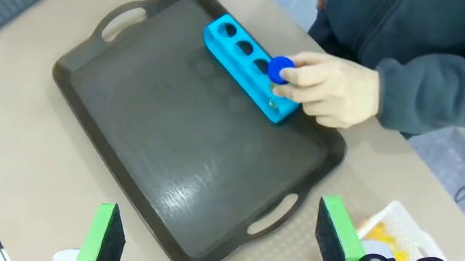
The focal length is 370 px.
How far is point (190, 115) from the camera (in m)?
0.535
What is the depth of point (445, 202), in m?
0.479
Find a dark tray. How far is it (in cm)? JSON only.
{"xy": [204, 165], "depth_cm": 50.8}
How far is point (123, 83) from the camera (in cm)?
55.7
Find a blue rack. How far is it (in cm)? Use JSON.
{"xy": [232, 46], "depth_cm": 51.0}
